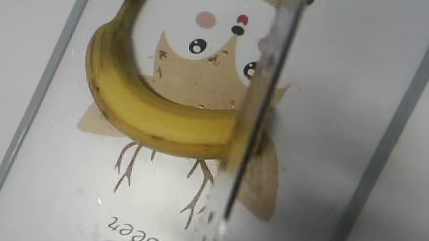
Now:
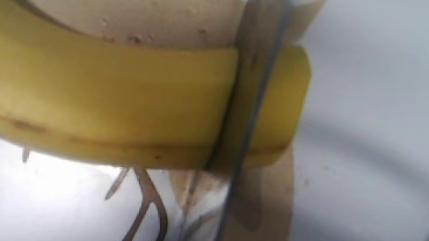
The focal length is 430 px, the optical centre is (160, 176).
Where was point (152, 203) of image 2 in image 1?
[208, 179]
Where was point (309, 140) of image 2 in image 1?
[285, 149]
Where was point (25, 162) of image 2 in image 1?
[152, 160]
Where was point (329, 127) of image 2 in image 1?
[294, 143]
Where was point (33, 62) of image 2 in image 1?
[160, 114]
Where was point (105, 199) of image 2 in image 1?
[187, 177]
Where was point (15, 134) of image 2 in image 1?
[151, 142]
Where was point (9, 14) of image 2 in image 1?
[151, 98]
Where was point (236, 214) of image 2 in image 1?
[250, 185]
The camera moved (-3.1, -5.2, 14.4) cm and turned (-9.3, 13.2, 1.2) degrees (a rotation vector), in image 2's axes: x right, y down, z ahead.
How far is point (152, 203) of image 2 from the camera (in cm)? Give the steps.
In image 1: (208, 179)
Lens distortion: small
Corrected for the turn = (208, 179) rotated by (9.3, -13.2, -1.2) degrees = (108, 108)
Disparity in y = 108 − 203 = -95 px
Pixels from centre = 108 − 176 = -68 px
Depth = (focal length × move down − pixels from centre × move ahead) / disparity = (430 × (-5.2) − (-68) × 14.4) / (-95) = (-2236 − (-979.2)) / (-95) = -1256.8 / (-95) = 13.2 cm
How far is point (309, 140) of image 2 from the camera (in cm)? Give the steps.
In image 1: (285, 149)
Lens distortion: small
Corrected for the turn = (285, 149) rotated by (9.3, -13.2, -1.2) degrees = (183, 78)
Disparity in x = 183 − 309 = -126 px
Pixels from centre = 183 − 160 = 23 px
Depth = (focal length × move right − pixels from centre × move ahead) / disparity = (430 × (-3.1) − 23 × 14.4) / (-126) = (-1333 − 331.2) / (-126) = -1664.2 / (-126) = 13.2 cm
